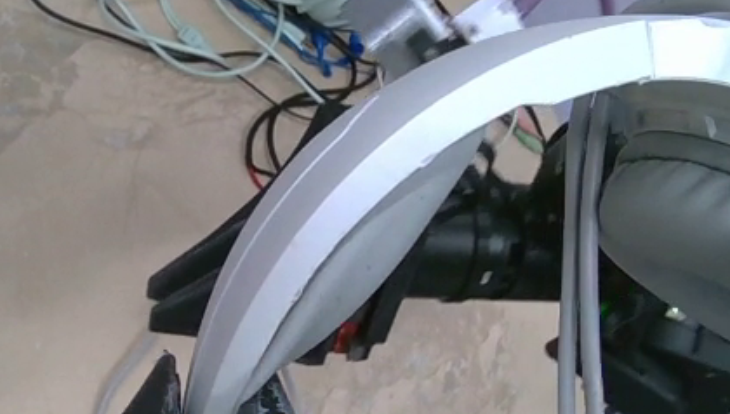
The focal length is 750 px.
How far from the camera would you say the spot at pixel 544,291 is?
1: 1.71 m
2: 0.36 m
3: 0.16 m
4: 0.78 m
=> 2
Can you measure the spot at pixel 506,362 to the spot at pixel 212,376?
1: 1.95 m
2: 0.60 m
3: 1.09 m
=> 2
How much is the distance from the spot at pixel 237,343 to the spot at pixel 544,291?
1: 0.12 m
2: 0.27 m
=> 2
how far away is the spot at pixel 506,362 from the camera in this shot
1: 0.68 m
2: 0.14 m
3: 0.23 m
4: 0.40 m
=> 1
